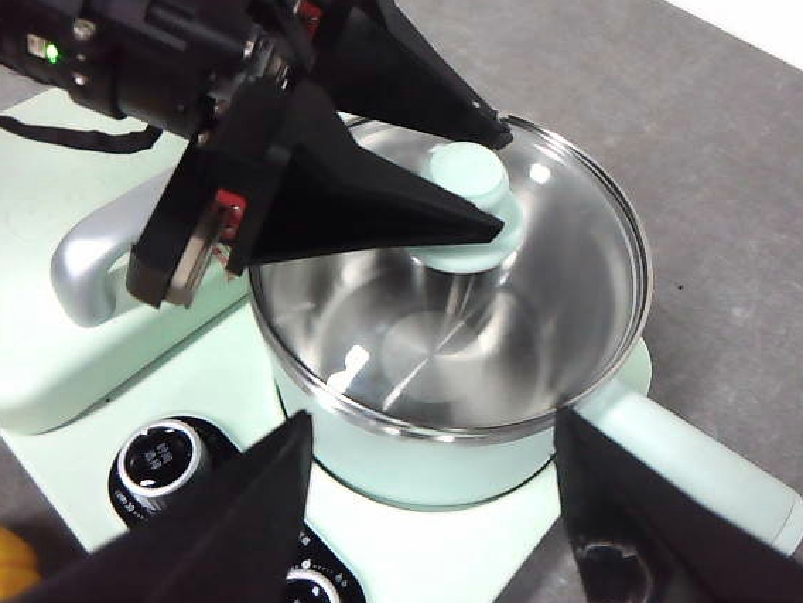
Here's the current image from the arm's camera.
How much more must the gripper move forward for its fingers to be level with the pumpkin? 100 millimetres
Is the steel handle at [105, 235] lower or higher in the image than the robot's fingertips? higher
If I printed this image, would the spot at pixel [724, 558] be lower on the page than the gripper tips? yes
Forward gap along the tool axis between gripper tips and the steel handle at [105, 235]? 149 millimetres
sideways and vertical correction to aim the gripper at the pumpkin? left: 180 millimetres / down: 133 millimetres
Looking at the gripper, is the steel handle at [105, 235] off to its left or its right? left
